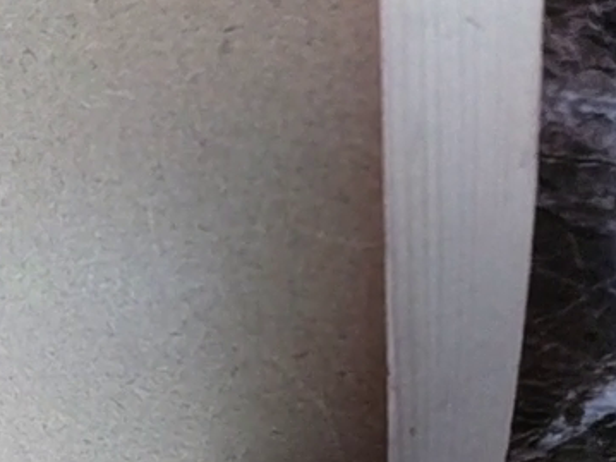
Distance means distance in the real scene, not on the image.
Point [493, 322] lies at a distance from point [201, 129] of about 4.4 centimeters.
Point [493, 322] is at a depth of 7.0 centimeters.
Of the two, point [488, 332] and point [117, 402], the farther is point [117, 402].
